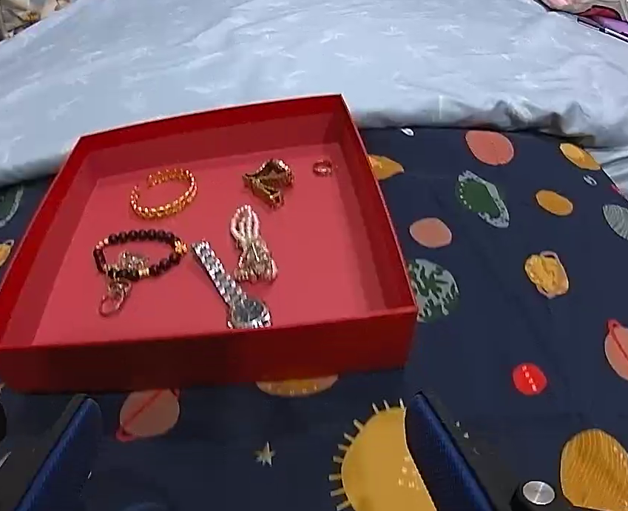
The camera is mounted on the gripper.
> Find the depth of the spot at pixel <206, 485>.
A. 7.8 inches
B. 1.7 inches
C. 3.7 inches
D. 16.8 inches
A
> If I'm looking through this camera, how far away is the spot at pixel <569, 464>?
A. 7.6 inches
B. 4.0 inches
A
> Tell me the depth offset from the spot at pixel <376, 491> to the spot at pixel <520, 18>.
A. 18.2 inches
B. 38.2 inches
A
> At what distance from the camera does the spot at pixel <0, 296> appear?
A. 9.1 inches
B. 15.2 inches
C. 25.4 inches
A
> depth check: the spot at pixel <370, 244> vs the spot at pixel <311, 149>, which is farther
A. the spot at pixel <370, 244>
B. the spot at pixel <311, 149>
B
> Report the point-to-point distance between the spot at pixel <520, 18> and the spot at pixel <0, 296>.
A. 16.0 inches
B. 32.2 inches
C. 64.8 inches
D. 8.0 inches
B
